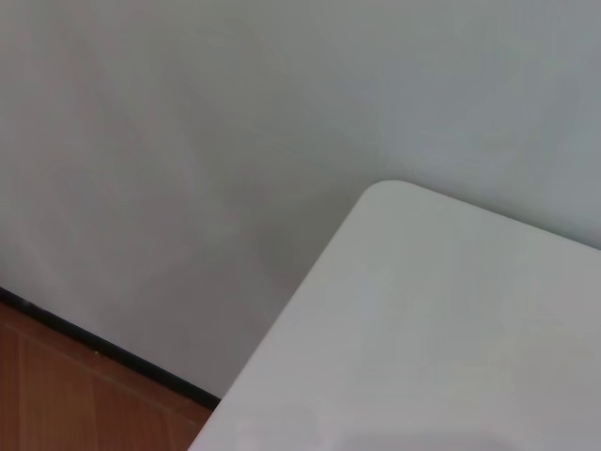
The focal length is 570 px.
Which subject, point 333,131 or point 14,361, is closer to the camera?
point 333,131

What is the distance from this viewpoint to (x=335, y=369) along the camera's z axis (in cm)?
35.1

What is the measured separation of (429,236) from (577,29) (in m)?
0.164

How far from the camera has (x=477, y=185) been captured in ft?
1.460

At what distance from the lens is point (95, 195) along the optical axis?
2.380 ft

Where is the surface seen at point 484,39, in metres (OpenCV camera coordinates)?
(0.118, -0.118, 0.361)

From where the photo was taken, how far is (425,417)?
0.330 m

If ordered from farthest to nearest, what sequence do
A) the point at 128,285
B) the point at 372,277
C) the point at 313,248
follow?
1. the point at 128,285
2. the point at 313,248
3. the point at 372,277

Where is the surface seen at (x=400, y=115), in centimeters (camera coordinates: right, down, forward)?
(7.9, -8.5, 42.9)

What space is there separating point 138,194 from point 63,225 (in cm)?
22.4

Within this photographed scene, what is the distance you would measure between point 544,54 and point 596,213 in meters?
0.134

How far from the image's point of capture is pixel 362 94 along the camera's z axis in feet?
1.412

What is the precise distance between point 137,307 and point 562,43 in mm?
773

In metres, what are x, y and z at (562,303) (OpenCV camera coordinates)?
(0.177, 0.050, 0.383)

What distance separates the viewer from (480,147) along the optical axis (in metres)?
0.419

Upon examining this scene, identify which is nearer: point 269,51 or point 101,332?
point 269,51

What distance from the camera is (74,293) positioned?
3.411 feet

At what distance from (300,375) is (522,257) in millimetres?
183

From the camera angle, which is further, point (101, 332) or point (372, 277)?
point (101, 332)

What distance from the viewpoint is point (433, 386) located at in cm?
34.3

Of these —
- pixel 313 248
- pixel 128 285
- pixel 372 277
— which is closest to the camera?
pixel 372 277

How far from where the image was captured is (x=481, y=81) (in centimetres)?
38.1

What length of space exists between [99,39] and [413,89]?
0.287 m
